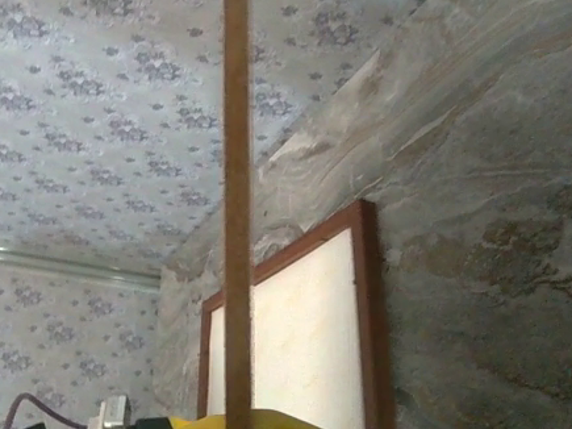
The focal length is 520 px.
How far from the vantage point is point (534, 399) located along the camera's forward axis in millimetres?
271

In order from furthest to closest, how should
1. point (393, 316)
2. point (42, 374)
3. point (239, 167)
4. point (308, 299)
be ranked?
point (42, 374) → point (308, 299) → point (393, 316) → point (239, 167)

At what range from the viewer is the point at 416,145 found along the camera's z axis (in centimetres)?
39.8

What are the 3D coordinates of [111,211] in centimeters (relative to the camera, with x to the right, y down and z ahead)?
(-26.8, -0.5, 76.8)

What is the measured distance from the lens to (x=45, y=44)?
47.3cm

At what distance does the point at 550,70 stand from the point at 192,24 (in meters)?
0.294

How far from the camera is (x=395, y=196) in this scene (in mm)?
405

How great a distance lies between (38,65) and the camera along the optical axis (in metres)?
0.496

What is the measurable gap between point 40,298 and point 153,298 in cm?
21.2

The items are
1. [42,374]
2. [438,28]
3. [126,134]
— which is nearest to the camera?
[438,28]

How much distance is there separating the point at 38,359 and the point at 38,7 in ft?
2.044

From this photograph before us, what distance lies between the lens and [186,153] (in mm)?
640

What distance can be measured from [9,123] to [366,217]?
42.8 cm

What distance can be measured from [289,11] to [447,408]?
0.341 meters

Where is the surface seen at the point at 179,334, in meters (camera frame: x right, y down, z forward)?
(-0.166, 0.187, 0.779)

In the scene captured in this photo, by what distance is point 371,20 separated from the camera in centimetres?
47.1

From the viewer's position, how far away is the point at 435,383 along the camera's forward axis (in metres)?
0.329

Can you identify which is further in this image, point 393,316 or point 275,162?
point 275,162

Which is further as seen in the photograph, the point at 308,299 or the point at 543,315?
the point at 308,299

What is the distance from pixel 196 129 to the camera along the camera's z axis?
598 millimetres

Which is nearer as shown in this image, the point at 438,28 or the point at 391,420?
the point at 391,420

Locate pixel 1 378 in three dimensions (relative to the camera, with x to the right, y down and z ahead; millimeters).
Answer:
(-470, 271, 793)

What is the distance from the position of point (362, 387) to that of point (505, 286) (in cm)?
13.5
